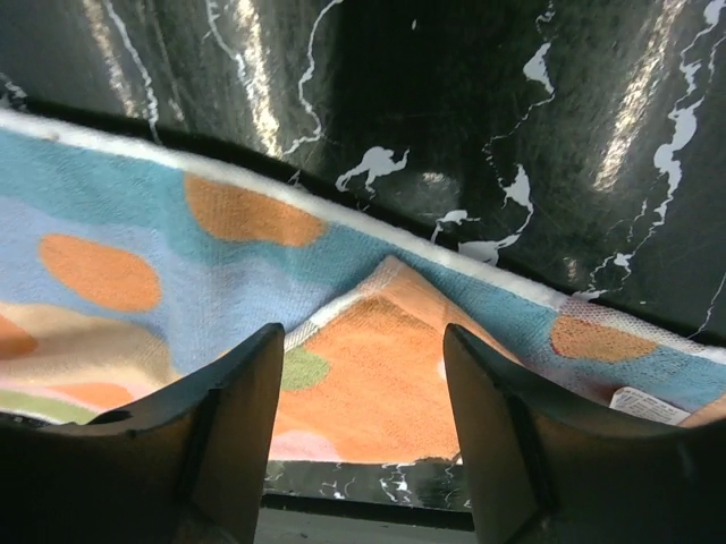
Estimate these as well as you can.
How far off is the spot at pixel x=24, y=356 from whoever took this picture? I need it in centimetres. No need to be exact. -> Close to 22 cm.
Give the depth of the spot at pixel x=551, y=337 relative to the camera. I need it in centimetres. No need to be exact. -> Looks like 17 cm.
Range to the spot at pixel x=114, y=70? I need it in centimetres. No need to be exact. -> 11 cm.
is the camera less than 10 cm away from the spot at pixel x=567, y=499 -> yep
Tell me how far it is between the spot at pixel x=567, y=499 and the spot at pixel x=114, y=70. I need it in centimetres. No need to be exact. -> Estimated: 14 cm.
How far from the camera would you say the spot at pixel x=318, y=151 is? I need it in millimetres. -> About 126 mm.
